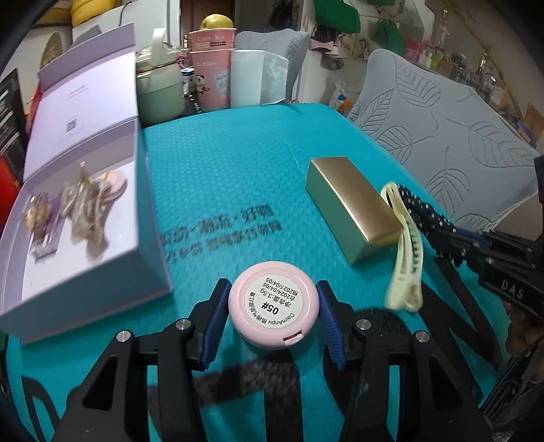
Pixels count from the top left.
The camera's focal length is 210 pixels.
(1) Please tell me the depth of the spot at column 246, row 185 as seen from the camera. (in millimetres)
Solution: Roughly 213 mm.
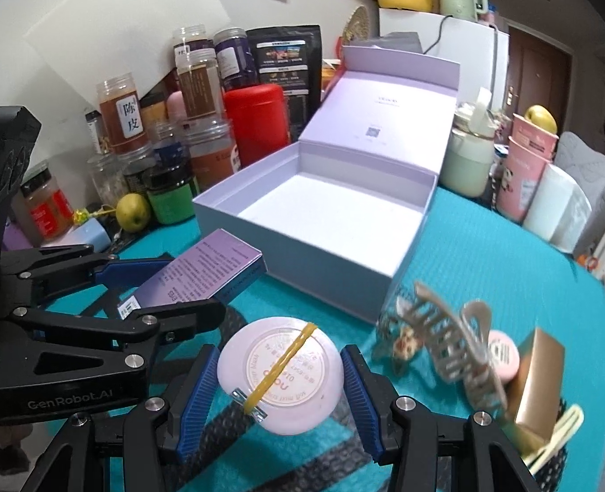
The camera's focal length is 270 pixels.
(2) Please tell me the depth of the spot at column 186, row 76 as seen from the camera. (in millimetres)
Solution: Roughly 301 mm.
